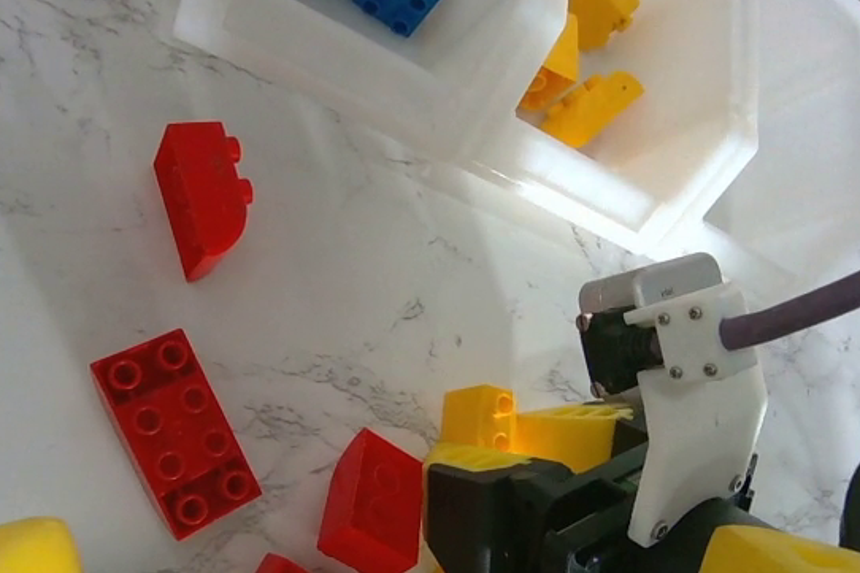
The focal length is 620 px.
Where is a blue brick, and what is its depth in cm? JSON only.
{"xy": [402, 5], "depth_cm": 27.9}
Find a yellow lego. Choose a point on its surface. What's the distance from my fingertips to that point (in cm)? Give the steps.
Where the fingertips would meet: pixel (389, 554), depth ≈ 9.5 cm
Yellow lego: pixel (595, 102), depth ≈ 31.1 cm
Ahead = object depth − fingertip depth = 31.1 − 9.5 = 21.6 cm
Right of the fingertips ≈ 10.6 cm
Down from the fingertips ≈ -16.0 cm
Straight-line distance = √(ahead² + right² + down²) = √(21.6² + 10.6² + (-16.0)²) = 28.9 cm
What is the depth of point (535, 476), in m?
0.196
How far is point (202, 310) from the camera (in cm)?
23.4
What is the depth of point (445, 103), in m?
0.250
